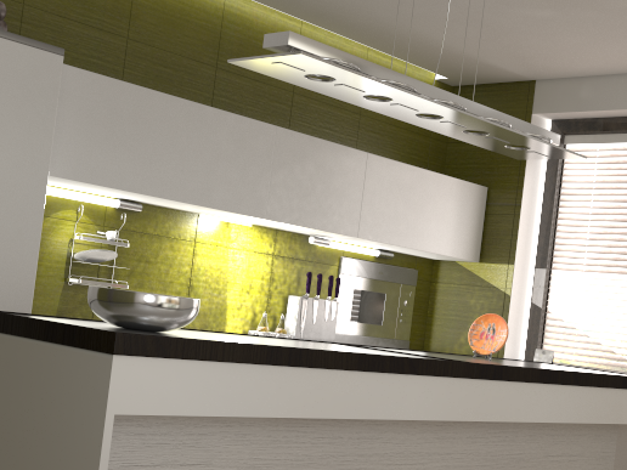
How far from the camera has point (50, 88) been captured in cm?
392

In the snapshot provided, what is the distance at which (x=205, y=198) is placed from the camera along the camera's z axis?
4650 mm

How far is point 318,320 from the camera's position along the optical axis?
5.46 metres

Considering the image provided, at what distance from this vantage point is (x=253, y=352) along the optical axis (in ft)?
9.32

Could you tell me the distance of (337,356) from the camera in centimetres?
308

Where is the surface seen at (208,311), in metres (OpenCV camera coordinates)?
(-0.50, 0.37, 5.12)

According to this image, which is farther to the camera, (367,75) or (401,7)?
(401,7)

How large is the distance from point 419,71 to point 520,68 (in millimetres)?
628

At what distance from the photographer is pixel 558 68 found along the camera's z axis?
5746mm

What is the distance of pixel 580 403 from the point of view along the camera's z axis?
161 inches

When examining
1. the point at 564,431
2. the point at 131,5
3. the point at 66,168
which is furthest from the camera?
the point at 131,5

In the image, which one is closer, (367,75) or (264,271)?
(367,75)

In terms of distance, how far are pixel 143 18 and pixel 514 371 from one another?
7.50 feet

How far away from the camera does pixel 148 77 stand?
4824 millimetres

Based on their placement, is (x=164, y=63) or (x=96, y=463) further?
(x=164, y=63)

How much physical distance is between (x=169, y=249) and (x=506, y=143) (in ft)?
5.33

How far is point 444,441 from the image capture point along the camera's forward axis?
382 centimetres

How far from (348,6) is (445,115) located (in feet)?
4.59

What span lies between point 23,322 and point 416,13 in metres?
2.86

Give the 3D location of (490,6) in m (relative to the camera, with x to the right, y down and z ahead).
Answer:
(0.78, -1.00, 4.81)

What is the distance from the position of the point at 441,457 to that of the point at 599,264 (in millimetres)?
2403

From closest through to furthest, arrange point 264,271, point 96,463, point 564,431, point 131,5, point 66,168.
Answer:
point 96,463
point 66,168
point 564,431
point 131,5
point 264,271

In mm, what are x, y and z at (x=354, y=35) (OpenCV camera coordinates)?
(207, -1017, 5568)
